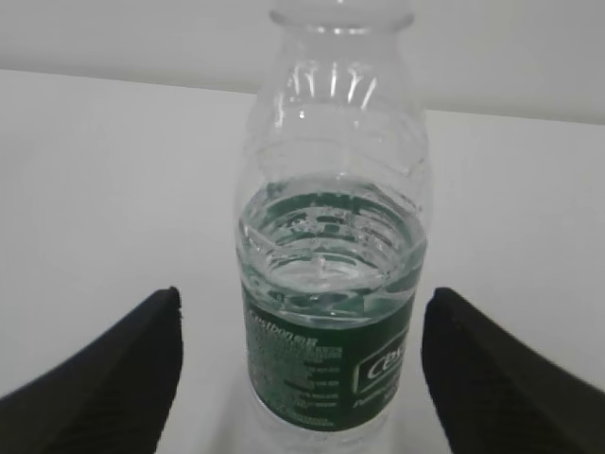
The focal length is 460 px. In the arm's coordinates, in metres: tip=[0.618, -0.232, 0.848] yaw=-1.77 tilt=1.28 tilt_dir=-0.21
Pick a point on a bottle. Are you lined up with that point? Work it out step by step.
Bottle: pixel (333, 199)
Going straight down, the gripper lands at: (298, 354)
Error right in the picture ≈ 0.028 m
Error up in the picture ≈ 0.165 m
Picture right, in the arm's axes = (cos(yaw), sin(yaw)) = (cos(-1.77), sin(-1.77)) = (-0.198, -0.980)
Picture up, in the arm's axes = (-sin(yaw), cos(yaw)) = (0.980, -0.198)
Move = error right × picture right + error up × picture up = 0.028 × (-0.198, -0.980) + 0.165 × (0.980, -0.198) = (0.156, -0.060) m
Goal = tip + move = (0.618, -0.232) + (0.156, -0.060) = (0.774, -0.292) m
Distance to move = √(0.156² + (-0.060)²) = 0.167 m
Lined up (within 0.02 m)? 0.167 ≥ 0.02, so no
